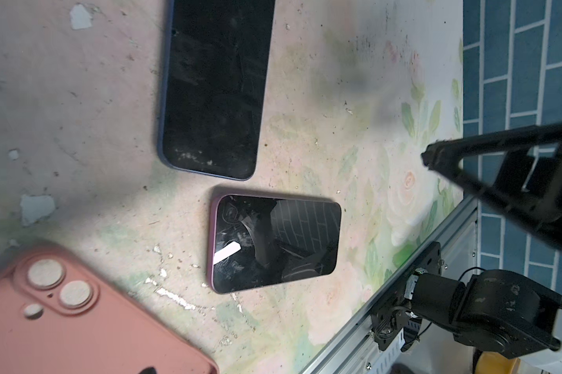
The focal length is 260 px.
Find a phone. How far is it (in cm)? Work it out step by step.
Pixel: (273, 236)
Endpoints: (271, 284), (277, 197)
Apparent size = sqrt((277 - 271)^2 + (284 - 197)^2) = 87 px
Actual size ≈ 7.1 cm
Distance from the camera = focal length * actual size / apparent size = 260 * 7.1 / 87 = 21.2 cm
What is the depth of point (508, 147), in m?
0.153
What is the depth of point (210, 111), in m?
0.178
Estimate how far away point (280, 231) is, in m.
0.231
